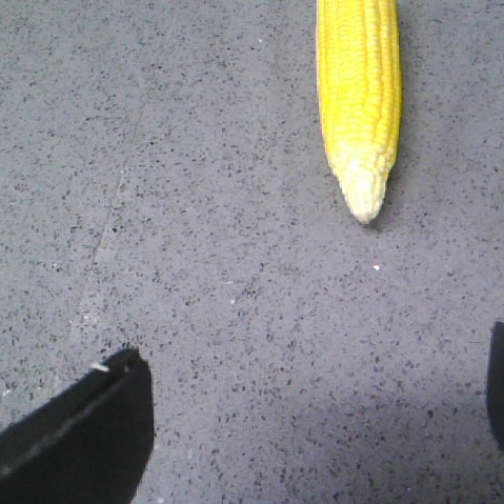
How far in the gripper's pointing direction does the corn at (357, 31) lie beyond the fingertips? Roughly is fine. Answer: 22 cm along the approach axis.
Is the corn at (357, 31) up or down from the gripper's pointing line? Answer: It's up in the gripper's frame.
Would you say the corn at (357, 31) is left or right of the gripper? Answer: The answer is right.
